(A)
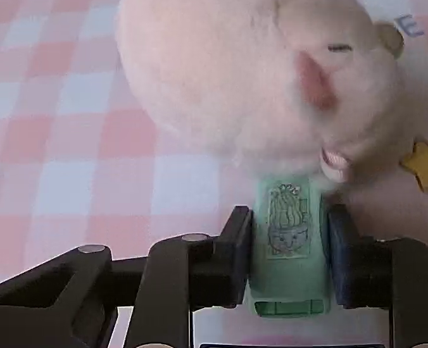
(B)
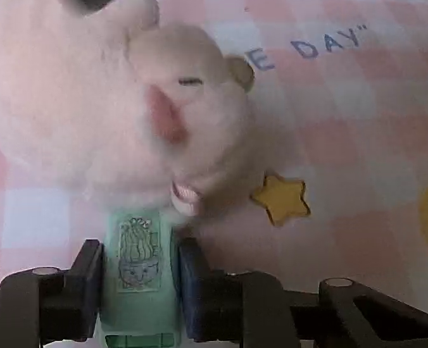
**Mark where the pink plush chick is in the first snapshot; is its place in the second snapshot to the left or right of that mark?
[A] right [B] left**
B

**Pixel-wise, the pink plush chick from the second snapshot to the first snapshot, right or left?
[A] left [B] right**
B

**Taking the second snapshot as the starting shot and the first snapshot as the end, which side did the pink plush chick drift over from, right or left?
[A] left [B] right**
A

